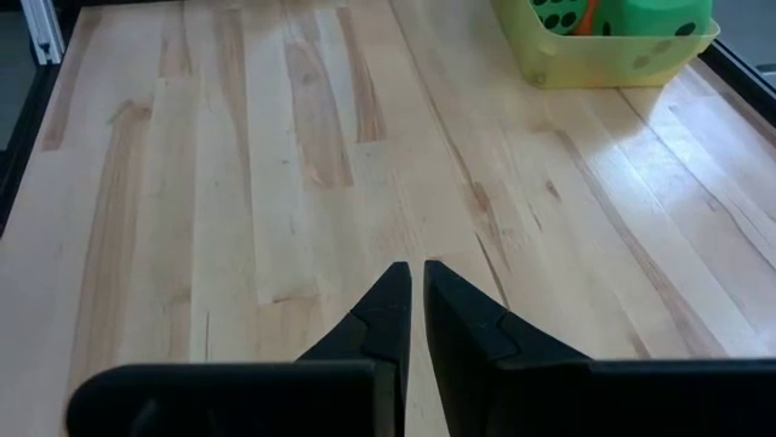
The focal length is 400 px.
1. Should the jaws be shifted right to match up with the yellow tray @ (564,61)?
Yep
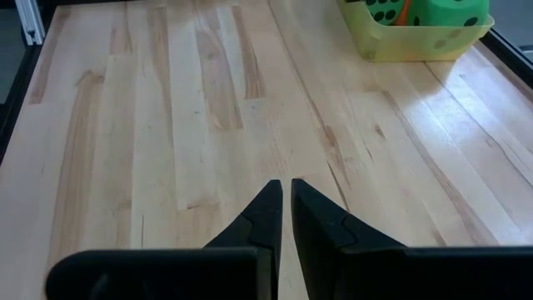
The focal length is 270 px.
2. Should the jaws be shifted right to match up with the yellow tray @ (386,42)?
Yep
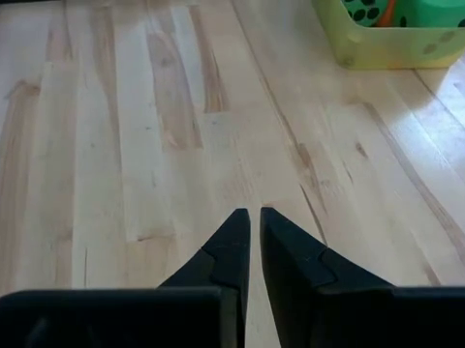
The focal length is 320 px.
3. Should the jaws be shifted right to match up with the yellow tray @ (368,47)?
Yep
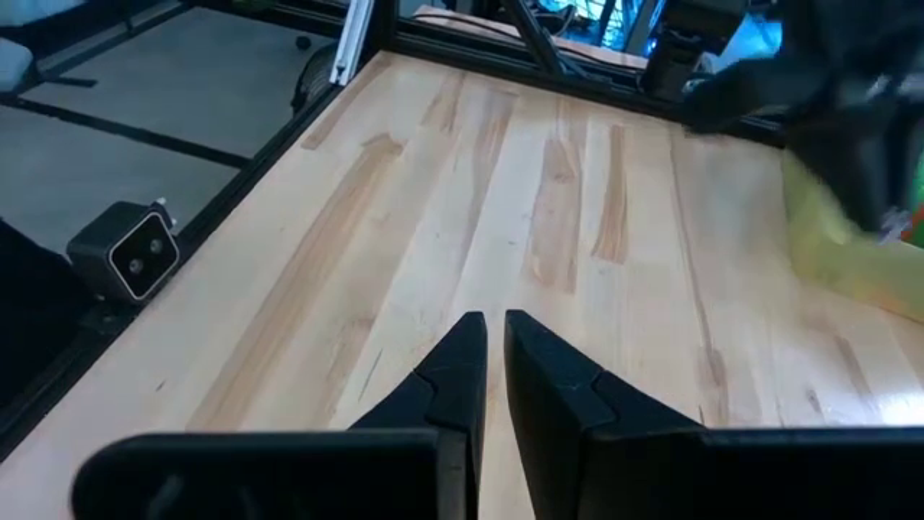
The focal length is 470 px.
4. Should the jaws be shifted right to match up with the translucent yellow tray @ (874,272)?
Yep
